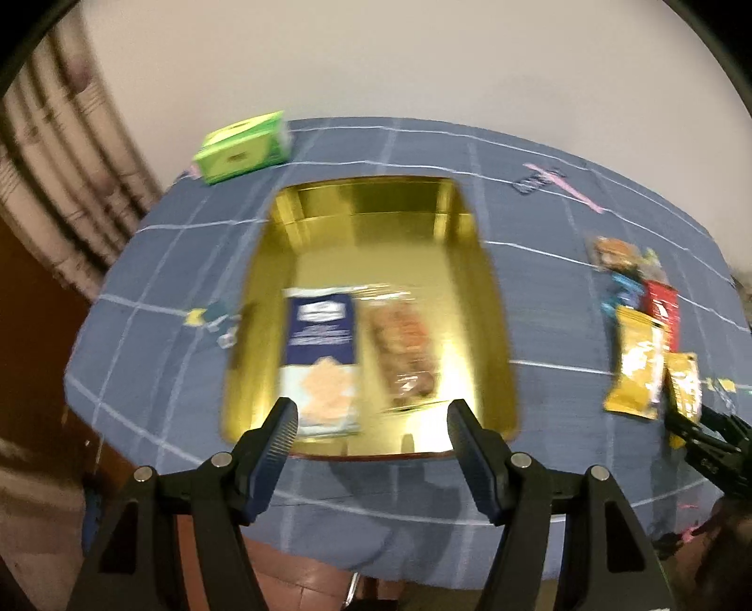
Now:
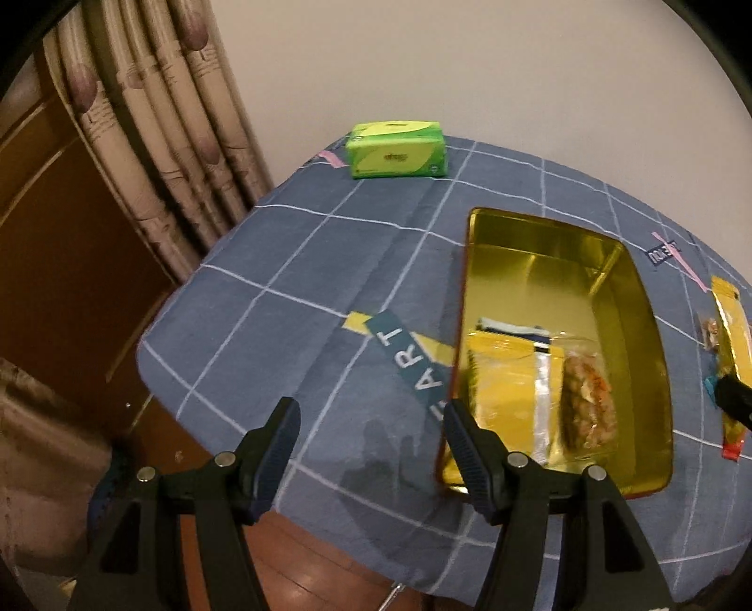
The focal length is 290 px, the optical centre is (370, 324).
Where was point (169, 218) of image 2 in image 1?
[80, 256]
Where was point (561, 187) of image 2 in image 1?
[414, 141]
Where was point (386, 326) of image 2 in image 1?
[216, 315]
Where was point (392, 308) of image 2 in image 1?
[221, 298]
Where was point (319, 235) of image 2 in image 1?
[177, 246]
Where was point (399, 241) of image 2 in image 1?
[233, 236]
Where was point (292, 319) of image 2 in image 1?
[154, 326]
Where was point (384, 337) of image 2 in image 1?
[211, 325]
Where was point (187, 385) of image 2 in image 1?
[97, 398]
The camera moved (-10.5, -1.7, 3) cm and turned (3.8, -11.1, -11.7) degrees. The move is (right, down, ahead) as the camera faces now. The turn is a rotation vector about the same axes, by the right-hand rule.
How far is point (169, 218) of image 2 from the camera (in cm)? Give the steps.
Match in image 1: (80, 256)
Lens distortion: too large to triangulate
Depth by eye ≈ 56.1 cm
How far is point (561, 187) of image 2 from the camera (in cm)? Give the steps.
Match in image 1: (414, 141)
Lens distortion: too large to triangulate
Depth by eye ≈ 33.3 cm
